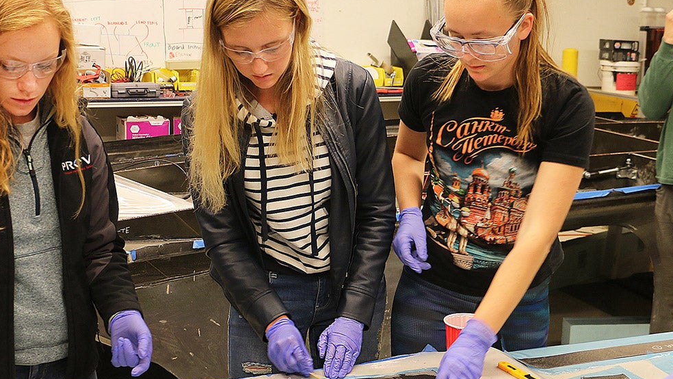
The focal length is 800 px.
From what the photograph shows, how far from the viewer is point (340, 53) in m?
5.73

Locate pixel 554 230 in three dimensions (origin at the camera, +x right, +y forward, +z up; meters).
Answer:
(0.43, 1.58, -0.08)

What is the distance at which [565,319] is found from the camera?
3.15 m

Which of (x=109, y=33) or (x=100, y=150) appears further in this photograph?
(x=109, y=33)

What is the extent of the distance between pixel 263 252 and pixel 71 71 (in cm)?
54

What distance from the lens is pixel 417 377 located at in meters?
1.57

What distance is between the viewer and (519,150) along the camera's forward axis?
5.39 feet

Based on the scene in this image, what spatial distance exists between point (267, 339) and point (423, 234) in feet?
1.38

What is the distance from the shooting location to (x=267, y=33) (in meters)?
1.50

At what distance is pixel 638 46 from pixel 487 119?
488 centimetres

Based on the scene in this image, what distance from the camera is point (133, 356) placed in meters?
1.51

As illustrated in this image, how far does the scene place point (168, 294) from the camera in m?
2.30

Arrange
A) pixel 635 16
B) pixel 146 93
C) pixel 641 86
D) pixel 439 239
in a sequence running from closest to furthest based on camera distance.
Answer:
pixel 439 239 → pixel 641 86 → pixel 146 93 → pixel 635 16

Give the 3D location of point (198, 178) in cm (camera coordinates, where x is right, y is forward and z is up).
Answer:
(-29, 166, 2)

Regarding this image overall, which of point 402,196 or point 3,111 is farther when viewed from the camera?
point 402,196

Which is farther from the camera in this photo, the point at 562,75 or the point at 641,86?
the point at 641,86

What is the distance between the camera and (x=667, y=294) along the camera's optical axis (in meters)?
3.01

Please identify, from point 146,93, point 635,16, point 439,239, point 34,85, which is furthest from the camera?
point 635,16

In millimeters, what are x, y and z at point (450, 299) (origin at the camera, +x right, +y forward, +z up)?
(249, 1747, -242)

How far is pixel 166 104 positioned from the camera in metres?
4.75

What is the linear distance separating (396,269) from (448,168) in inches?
43.3

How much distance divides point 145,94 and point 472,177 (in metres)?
3.42

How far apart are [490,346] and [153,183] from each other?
75.5 inches
